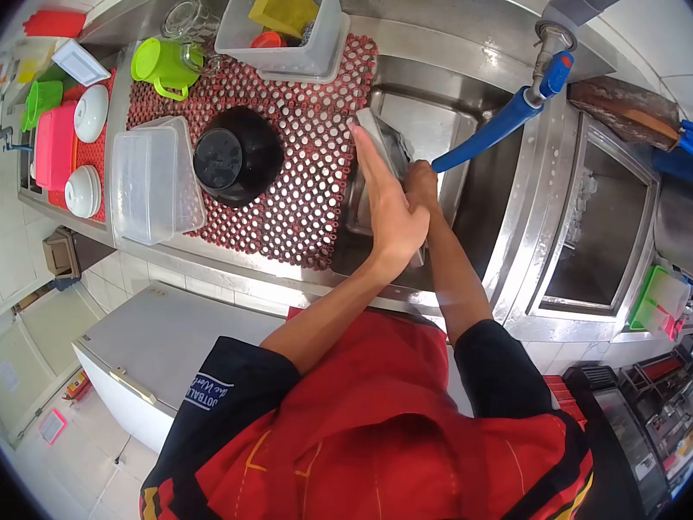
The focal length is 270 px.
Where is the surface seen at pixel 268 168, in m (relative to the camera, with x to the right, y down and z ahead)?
(-0.157, -0.180, 0.495)

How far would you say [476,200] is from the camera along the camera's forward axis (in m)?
0.613

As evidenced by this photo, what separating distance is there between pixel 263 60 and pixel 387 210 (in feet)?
0.847

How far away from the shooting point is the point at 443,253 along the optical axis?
1.328 ft

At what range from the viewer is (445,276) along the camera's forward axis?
0.385m

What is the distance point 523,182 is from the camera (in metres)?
0.388

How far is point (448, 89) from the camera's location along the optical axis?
46.3 centimetres

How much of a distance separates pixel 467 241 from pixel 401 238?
45.4 cm

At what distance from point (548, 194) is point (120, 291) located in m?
2.782

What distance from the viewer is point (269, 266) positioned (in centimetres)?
50.5

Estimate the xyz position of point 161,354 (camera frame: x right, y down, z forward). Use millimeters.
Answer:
(-1240, 651, 1391)

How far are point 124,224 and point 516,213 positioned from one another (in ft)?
2.849

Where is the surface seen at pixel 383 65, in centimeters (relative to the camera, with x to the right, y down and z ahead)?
(9.1, -49.5, 54.4)

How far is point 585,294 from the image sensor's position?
493 millimetres

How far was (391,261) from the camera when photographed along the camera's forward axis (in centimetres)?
29.1

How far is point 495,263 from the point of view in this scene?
1.487 feet

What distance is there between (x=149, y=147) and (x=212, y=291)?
1335 millimetres
